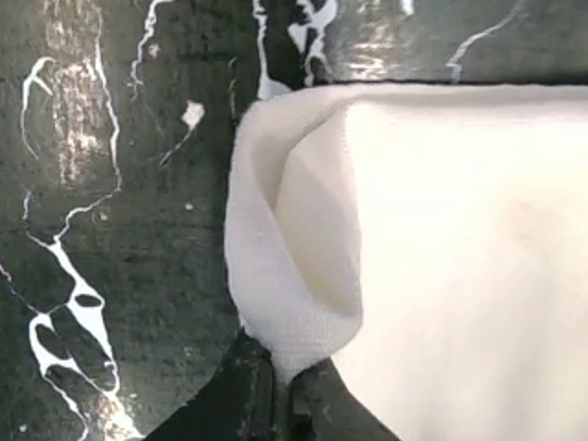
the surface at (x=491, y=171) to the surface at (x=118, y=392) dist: 131 millimetres
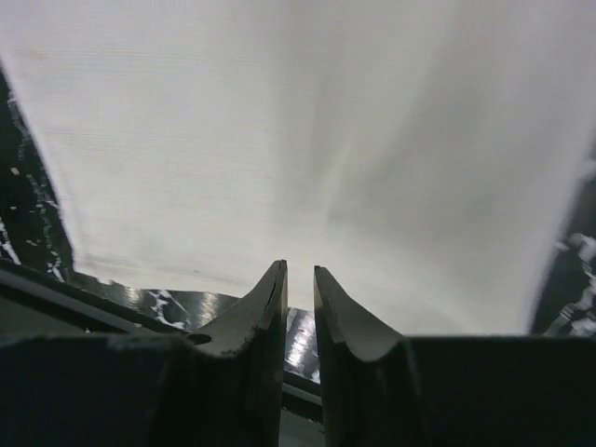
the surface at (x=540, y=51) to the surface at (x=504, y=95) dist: 17 millimetres
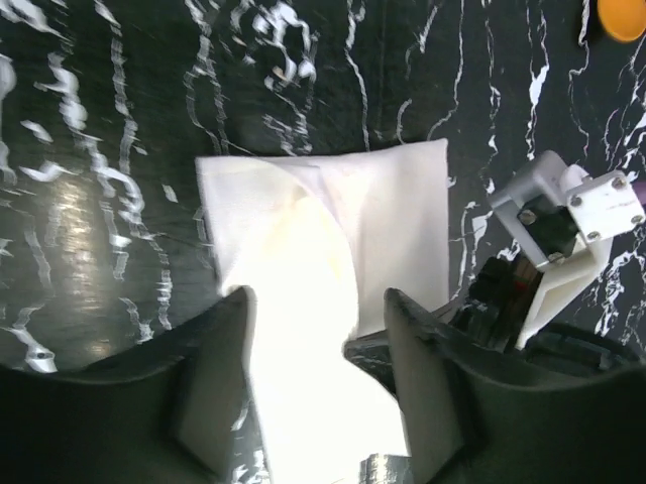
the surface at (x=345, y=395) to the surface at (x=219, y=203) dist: 168 millimetres
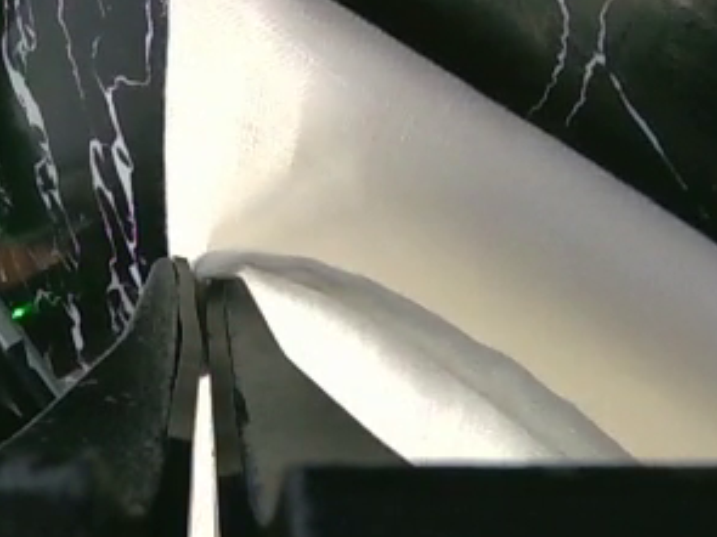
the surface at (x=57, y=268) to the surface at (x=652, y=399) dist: 269 millimetres
